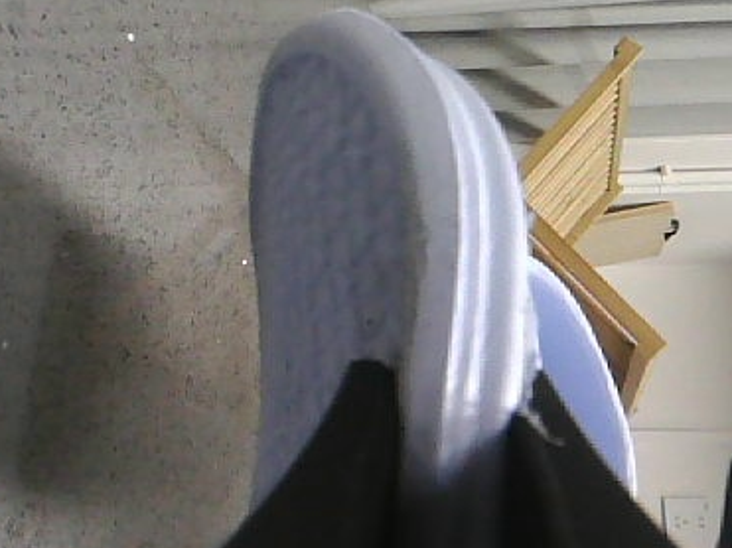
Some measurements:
Q: In this picture, how far from the camera is the blue slipper at <379, 223> (centimetres)?
A: 12.9cm
Q: how far the blue slipper at <379, 223> from the spot at <176, 180>
(Unit: centimetres)
A: 38.1cm
Q: Which object lies further away from the lens, the spot at <525, 50> or the spot at <462, 345>?
A: the spot at <525, 50>
Q: please estimate depth for the spot at <535, 164>
(Unit: centimetres)
A: 93.8cm
Q: How far is the spot at <176, 180> from me, looking through this camera (centimetres)?
A: 49.5cm
